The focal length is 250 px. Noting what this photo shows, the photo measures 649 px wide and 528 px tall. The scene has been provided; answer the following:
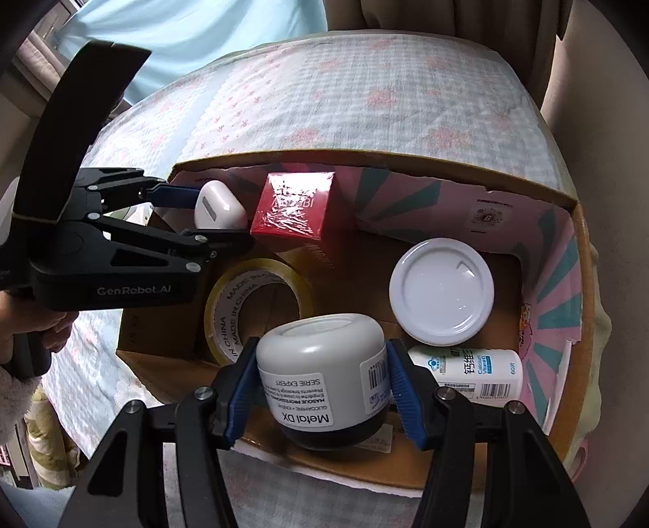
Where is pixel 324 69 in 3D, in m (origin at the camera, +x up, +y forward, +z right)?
(0.333, 0.341, 0.000)

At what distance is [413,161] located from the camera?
0.423ft

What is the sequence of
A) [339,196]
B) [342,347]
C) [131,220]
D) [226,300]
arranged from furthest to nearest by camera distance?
[131,220] → [226,300] → [339,196] → [342,347]

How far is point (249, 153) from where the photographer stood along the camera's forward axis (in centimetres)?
16.1

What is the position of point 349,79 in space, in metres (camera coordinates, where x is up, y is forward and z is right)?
(0.285, 0.315, 0.038)

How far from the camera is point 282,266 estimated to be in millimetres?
193

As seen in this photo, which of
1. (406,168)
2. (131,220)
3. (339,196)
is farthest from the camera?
(131,220)

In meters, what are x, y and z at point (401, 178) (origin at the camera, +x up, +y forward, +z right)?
(0.051, 0.140, 0.045)

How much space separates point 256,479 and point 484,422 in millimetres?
225

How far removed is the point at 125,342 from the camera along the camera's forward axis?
15.3cm

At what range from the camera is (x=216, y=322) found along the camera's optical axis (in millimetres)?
194

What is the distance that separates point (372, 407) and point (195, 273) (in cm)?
9.1

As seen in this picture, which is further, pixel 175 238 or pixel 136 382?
pixel 136 382

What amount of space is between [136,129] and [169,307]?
625mm

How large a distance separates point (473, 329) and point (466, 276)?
34mm

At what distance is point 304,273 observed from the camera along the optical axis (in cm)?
20.0

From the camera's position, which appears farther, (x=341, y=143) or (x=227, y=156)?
(x=341, y=143)

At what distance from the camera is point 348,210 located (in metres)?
0.187

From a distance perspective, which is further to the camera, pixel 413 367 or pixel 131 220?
pixel 131 220

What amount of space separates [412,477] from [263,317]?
0.182 meters

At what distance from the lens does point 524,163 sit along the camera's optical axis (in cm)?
21.1

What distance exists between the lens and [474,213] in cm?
14.4

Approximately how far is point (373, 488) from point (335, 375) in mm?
70
